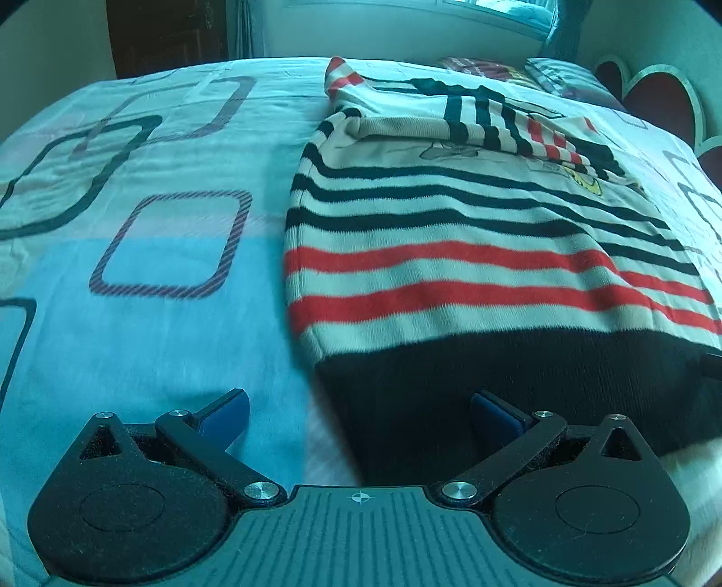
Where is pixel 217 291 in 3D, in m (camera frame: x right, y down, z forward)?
(-0.086, -0.014, 0.185)

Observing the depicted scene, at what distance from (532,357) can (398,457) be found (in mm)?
90

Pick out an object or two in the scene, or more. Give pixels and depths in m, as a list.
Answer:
- broad black hem (496, 374): 0.158 m
- bed sheet (149, 316): 0.169 m
- small striped sweater (451, 253): 0.202 m

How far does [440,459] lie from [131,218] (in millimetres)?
278

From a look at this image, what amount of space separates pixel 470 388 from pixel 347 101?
31.6 cm

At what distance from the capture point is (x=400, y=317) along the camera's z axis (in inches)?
6.90

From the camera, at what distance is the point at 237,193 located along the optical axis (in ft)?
0.80

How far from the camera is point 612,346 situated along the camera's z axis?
171mm

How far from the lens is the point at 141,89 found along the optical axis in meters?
0.44

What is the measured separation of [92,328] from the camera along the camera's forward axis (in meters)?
0.16

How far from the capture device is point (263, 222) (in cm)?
22.5

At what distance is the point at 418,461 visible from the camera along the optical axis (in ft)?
0.45

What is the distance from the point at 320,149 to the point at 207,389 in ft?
0.68

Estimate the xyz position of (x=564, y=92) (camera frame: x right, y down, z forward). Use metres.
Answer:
(0.995, -1.099, 1.162)

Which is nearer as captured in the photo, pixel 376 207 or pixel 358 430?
pixel 358 430

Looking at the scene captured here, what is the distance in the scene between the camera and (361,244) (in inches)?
8.14

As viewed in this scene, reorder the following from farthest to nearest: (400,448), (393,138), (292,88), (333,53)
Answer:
(333,53), (292,88), (393,138), (400,448)

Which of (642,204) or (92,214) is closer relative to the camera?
(92,214)
